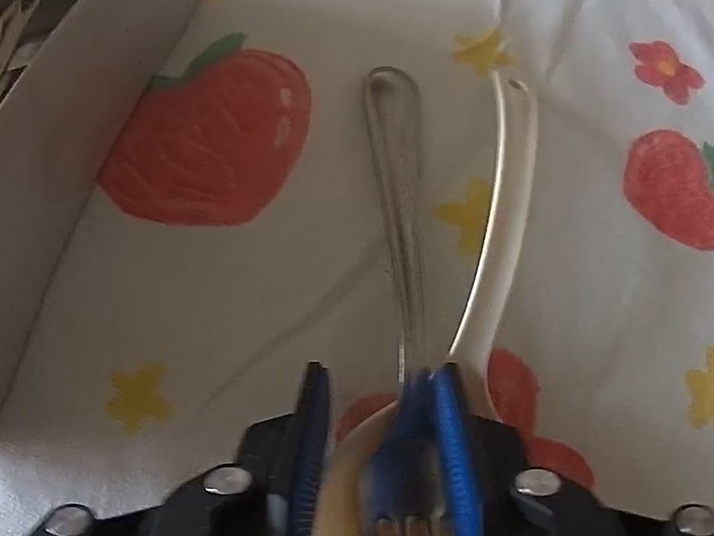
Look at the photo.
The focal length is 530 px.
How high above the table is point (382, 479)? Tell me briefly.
Its height is 0.019 metres.

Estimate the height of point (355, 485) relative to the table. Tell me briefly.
It's 0.017 metres up.

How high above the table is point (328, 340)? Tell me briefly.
Its height is 0.000 metres.

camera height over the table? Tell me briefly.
It's 0.139 metres up.

